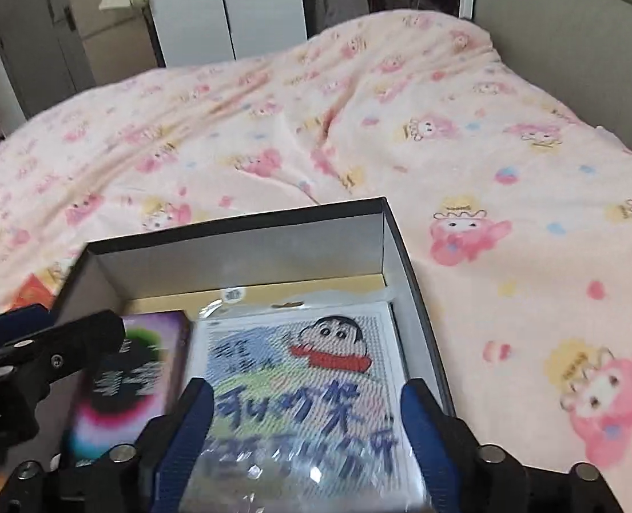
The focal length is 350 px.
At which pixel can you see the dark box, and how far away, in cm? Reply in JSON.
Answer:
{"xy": [402, 266], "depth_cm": 25.1}

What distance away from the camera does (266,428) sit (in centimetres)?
22.3

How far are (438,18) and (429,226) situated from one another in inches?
30.74

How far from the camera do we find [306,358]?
26.2cm

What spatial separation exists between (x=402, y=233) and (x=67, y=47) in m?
2.725

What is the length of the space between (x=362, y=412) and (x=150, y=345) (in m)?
0.187

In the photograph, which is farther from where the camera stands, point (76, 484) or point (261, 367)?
point (261, 367)

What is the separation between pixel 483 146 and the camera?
0.413 meters

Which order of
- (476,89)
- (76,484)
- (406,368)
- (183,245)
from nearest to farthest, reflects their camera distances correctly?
(76,484) → (406,368) → (183,245) → (476,89)

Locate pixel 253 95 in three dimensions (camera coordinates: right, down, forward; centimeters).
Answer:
(-14.0, -37.4, 74.6)

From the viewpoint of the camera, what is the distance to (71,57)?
1.770 m

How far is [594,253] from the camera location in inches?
9.48

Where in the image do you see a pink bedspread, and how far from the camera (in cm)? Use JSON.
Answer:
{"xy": [511, 175], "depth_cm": 35.9}

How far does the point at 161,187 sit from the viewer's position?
1.693 ft

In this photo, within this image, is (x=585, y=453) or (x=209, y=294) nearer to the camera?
(x=585, y=453)

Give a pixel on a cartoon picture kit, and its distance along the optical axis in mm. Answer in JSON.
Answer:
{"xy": [311, 375], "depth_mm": 251}

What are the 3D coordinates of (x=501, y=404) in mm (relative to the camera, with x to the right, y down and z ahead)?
(138, 105, 217)

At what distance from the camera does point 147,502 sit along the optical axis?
2.25 inches

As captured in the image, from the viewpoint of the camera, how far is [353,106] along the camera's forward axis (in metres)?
0.594

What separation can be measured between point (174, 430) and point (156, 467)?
15mm
